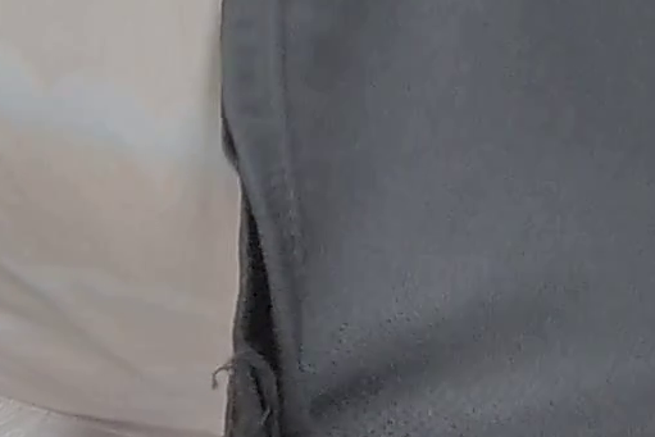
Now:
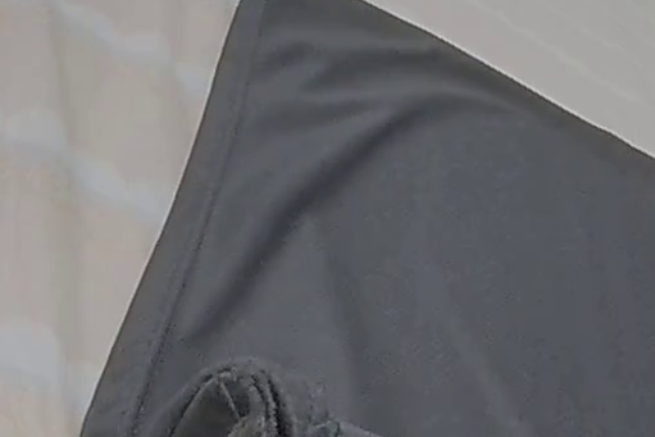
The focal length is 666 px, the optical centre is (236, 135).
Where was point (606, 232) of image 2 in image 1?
out of view
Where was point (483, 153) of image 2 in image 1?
out of view
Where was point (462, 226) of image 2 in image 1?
out of view
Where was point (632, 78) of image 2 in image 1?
out of view
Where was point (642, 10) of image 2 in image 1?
out of view
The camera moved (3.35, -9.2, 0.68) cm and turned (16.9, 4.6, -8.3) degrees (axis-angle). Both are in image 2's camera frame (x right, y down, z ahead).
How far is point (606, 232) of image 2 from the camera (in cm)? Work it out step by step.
Same point in image 1: out of view, so can't triangulate
Depth by eye ≈ 36.3 cm
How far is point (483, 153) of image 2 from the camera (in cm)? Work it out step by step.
Same point in image 1: out of view, so can't triangulate
Depth by eye ≈ 35.6 cm
